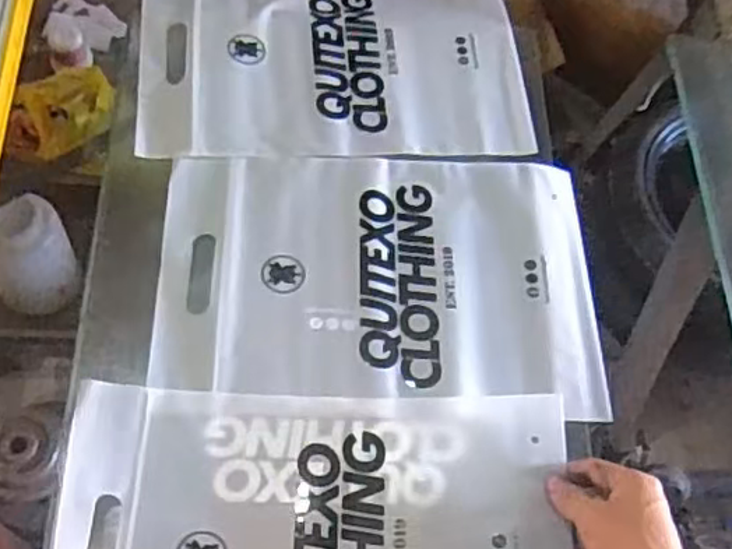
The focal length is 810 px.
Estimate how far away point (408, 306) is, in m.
0.69
